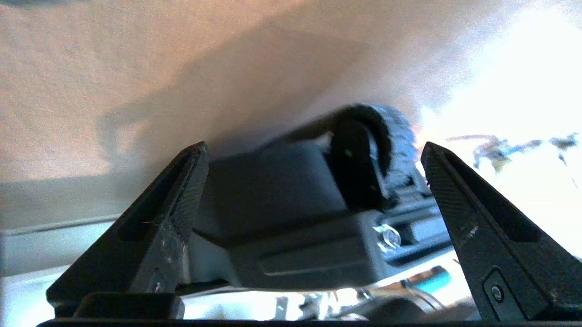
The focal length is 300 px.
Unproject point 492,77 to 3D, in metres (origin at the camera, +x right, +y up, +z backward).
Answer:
(0.344, 0.156, -0.500)

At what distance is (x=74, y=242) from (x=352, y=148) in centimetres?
74.5

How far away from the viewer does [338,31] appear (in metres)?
0.285

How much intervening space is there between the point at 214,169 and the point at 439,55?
13.37 inches

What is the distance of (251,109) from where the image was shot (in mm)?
400

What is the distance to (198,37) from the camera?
0.246 m

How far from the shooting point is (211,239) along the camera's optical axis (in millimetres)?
401

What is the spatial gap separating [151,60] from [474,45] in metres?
0.383

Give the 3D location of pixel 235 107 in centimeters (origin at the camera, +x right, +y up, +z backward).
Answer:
(-7.1, 7.9, -38.4)

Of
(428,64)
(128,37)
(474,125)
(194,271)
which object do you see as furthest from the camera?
(474,125)

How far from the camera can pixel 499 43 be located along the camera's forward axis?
0.388m

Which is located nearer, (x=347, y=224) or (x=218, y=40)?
(x=218, y=40)

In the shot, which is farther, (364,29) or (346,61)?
(346,61)

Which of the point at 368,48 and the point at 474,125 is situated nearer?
the point at 368,48

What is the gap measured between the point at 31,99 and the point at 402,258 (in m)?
0.414

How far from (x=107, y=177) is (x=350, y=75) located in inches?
17.22

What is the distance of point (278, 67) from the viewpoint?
321 millimetres

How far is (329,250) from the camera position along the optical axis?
1.089ft

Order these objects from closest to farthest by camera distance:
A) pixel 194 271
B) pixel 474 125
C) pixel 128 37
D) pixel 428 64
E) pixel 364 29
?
1. pixel 128 37
2. pixel 364 29
3. pixel 428 64
4. pixel 194 271
5. pixel 474 125

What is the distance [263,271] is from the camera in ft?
1.133

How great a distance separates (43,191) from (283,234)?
1.448 feet

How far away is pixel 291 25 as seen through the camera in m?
0.262

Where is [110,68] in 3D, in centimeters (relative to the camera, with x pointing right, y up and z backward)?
(-15.6, 8.7, -25.4)
